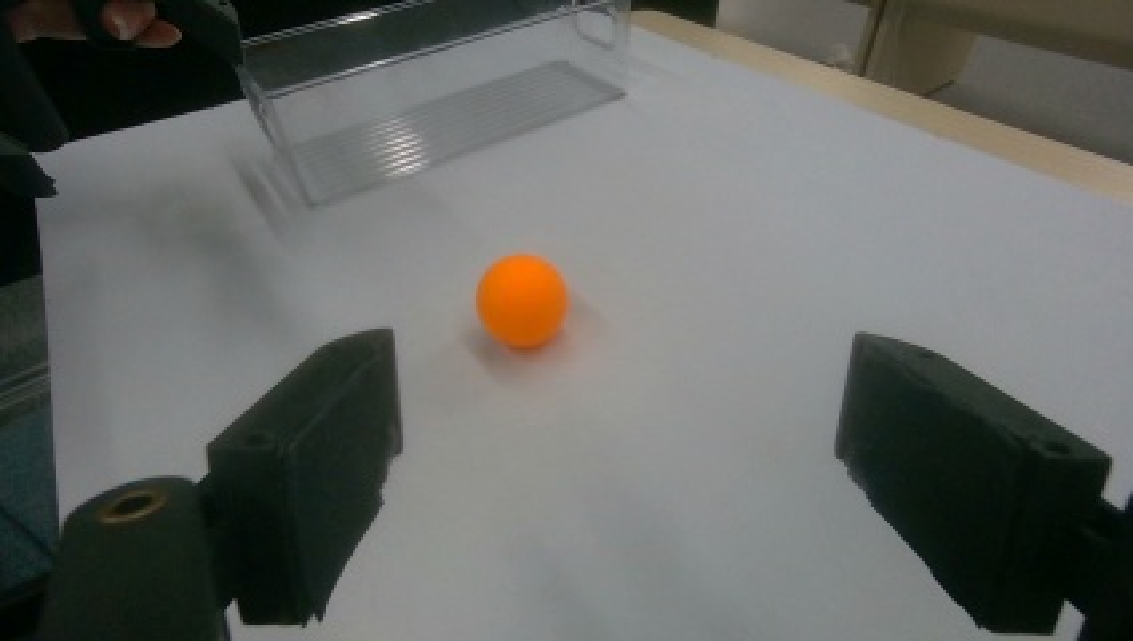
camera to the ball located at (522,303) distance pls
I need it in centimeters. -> 24.1 centimeters
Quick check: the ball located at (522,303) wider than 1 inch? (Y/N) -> Y
